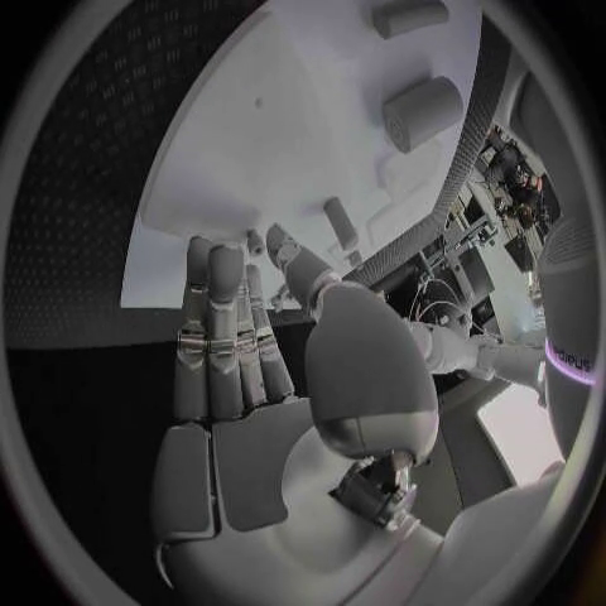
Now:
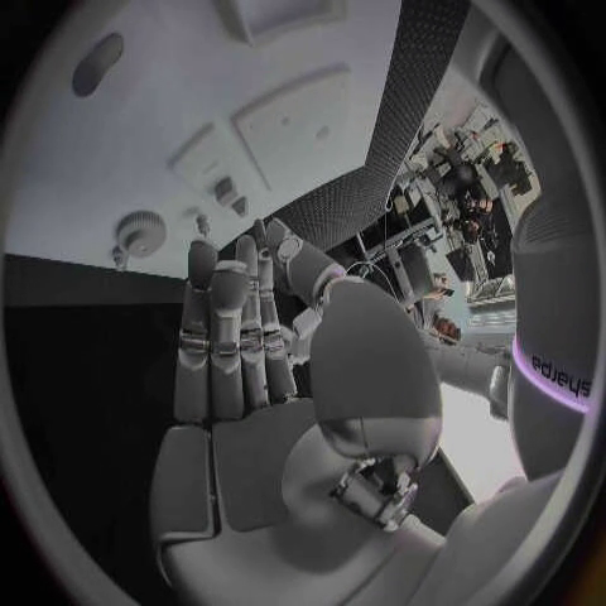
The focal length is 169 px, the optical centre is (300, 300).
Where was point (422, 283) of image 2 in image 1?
[482, 283]
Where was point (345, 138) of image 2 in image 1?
[421, 206]
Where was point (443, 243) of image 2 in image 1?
[500, 235]
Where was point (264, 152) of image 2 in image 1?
[378, 230]
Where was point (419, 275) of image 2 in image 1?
[479, 276]
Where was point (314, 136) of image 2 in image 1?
[405, 214]
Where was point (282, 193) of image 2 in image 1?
[379, 246]
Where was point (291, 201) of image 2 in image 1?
[382, 247]
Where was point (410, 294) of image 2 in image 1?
[472, 296]
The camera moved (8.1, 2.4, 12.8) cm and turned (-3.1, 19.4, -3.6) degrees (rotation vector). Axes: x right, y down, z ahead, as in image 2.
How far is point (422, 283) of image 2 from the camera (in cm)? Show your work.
Same point in image 1: (482, 283)
Lens distortion: too large to triangulate
Estimated depth ≈ 108.8 cm
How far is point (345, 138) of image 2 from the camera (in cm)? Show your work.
Same point in image 1: (421, 206)
Lens distortion: too large to triangulate
Estimated depth ≈ 17.5 cm
